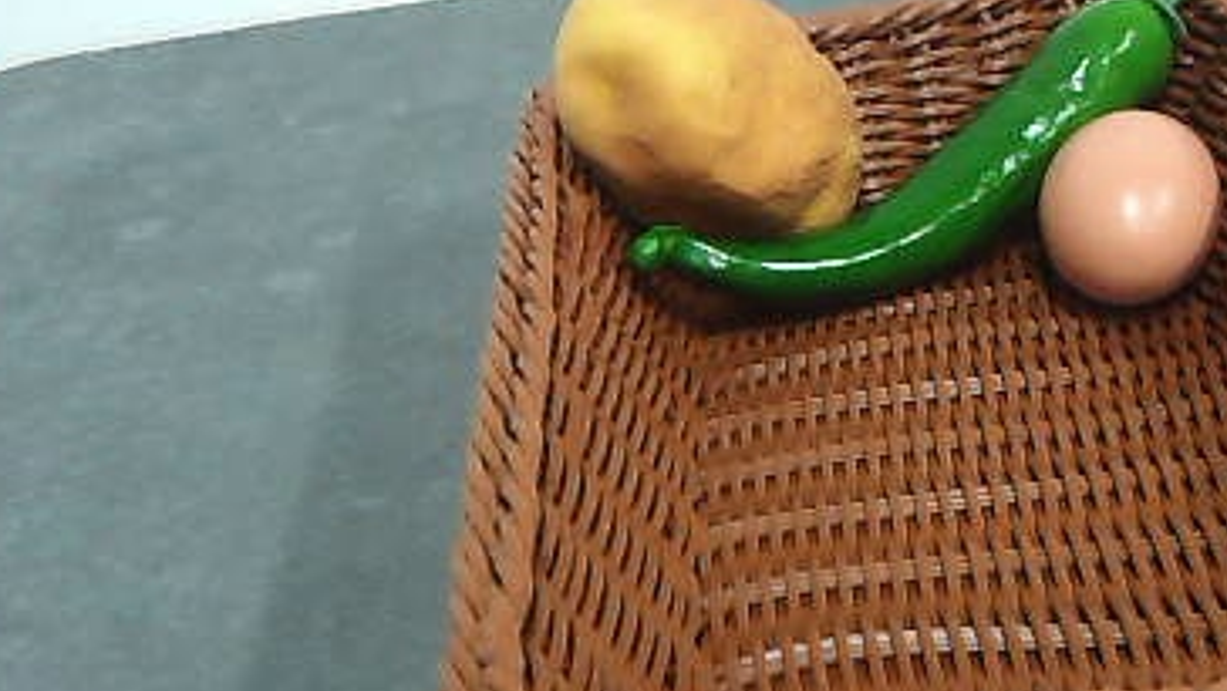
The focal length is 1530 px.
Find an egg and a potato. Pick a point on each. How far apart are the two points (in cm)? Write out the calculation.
Egg: at (1127, 200), depth: about 36.1 cm
Potato: at (709, 99), depth: about 35.7 cm
Offset across the image: about 10.1 cm
Depth offset = 36.1 - 35.7 = 0.4 cm
Straight-line distance = sqrt(offset across the image^2 + depth offset^2) = sqrt(10.1^2 + 0.4^2) = 10.1 cm
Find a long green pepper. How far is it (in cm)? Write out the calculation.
Location: (928, 207)
Edges: (719, 289), (1177, 53)
Apparent span = sqrt((1177 - 719)^2 + (289 - 53)^2) = 515 px
Real span: about 13.7 cm
Distance = focal length * real span / apparent span = 1530 * 13.7 / 515 = 40.7 cm
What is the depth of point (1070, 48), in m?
0.40
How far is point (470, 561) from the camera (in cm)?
24.5
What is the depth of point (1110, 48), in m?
0.40
